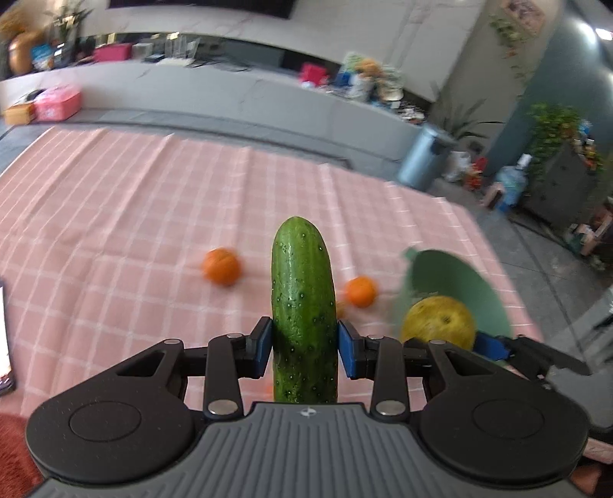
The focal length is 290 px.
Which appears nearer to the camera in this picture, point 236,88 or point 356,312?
point 356,312

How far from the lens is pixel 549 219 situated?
2.336 m

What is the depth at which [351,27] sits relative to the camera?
1329 millimetres

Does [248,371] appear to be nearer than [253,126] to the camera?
Yes

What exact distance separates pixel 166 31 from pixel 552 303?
10.145 feet

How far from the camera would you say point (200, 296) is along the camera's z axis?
12.12 inches

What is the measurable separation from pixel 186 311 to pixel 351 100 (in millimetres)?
1655

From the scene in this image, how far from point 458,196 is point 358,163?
2.758 ft

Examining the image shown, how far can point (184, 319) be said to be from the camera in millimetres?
283

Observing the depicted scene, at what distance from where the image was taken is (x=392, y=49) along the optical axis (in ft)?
4.754

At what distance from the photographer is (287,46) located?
1419mm

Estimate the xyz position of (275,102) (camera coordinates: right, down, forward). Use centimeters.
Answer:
(-18.9, -89.0, 148.0)

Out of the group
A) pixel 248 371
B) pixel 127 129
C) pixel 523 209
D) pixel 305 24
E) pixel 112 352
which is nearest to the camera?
pixel 248 371

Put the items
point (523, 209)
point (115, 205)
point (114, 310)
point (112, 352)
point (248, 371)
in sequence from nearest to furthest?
point (248, 371) → point (112, 352) → point (114, 310) → point (115, 205) → point (523, 209)

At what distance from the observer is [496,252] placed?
1.521 m

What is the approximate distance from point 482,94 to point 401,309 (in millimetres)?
2278

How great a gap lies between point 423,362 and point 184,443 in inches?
3.10

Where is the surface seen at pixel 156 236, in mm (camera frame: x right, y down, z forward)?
(-201, -27, 341)

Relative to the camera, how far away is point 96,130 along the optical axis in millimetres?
453

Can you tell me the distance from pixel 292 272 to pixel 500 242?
200.8cm

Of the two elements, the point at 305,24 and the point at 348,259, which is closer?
the point at 348,259

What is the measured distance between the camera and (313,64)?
5.125 ft

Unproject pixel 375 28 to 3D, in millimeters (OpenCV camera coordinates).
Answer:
(420, -1431, 1334)
